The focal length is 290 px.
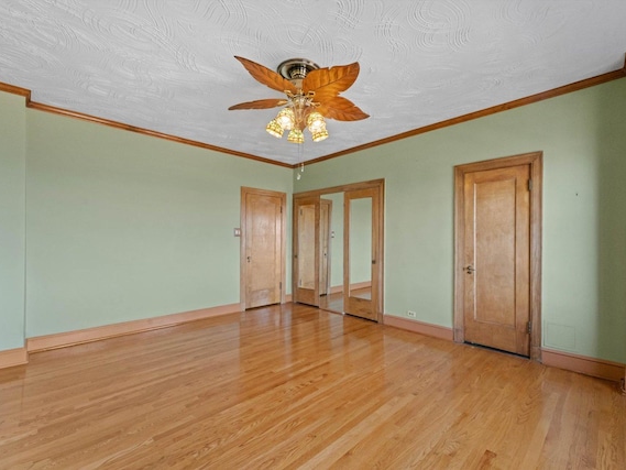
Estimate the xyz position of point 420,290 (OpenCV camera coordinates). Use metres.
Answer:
(1.52, 0.77, 3.93)

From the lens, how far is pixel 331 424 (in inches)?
79.2

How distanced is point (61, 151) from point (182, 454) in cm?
380

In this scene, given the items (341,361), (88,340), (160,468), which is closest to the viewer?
(160,468)

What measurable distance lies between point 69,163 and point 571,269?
5843 millimetres

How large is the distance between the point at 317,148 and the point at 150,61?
2764 mm

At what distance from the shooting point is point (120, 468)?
1679mm

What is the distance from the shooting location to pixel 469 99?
3074 mm

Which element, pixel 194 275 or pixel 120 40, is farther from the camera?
pixel 194 275

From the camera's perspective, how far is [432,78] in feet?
8.82

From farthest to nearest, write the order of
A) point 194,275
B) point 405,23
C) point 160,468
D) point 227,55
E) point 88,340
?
point 194,275, point 88,340, point 227,55, point 405,23, point 160,468

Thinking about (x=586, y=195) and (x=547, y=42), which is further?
(x=586, y=195)

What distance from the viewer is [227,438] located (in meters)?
1.90

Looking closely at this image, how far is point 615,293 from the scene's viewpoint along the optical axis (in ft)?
8.17

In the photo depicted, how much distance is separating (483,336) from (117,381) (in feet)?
12.8

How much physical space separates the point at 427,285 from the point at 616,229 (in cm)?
198

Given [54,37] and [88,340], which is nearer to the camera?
[54,37]

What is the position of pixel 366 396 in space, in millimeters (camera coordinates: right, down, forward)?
(455, 1346, 2355)

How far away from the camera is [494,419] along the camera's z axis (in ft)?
6.58

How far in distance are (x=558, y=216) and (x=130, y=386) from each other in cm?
442

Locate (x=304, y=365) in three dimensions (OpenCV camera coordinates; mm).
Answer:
(-82, 1356, 2966)

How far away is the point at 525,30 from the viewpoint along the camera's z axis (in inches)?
79.8

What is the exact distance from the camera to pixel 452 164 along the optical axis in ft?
11.9
